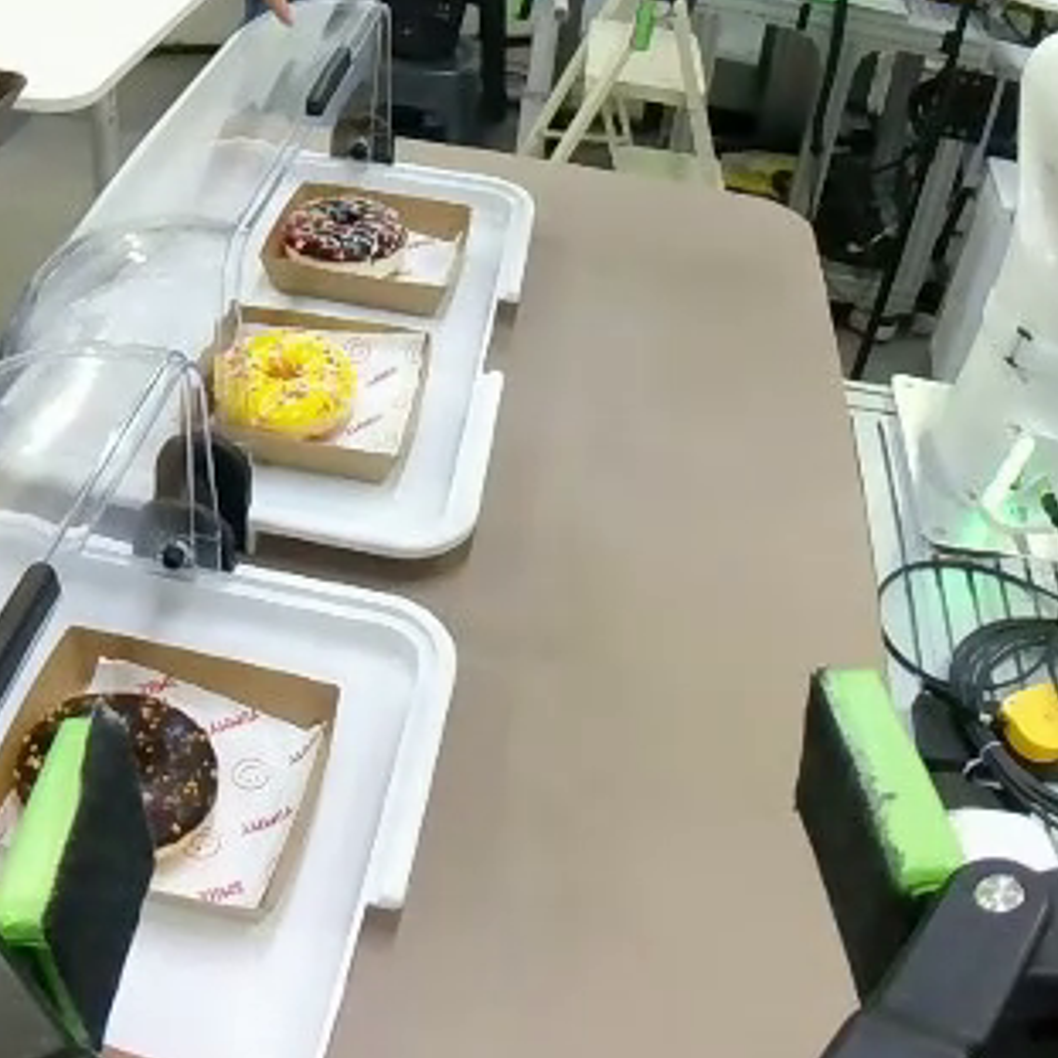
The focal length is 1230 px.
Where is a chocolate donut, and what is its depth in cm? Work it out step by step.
Position in the image: (345, 226)
Edges: (284, 229), (406, 229)
Apparent size = 406 − 284 = 122 px
Actual size ≈ 9.7 cm
Depth = focal length × actual size ÷ apparent size = 1230 × 9.7 ÷ 122 = 97.8 cm
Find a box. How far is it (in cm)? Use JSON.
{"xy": [413, 294], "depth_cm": 88.6}
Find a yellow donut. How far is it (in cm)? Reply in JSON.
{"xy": [284, 386], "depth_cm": 76.7}
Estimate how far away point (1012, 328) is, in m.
0.90
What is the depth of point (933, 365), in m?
2.53
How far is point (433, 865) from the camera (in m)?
0.54
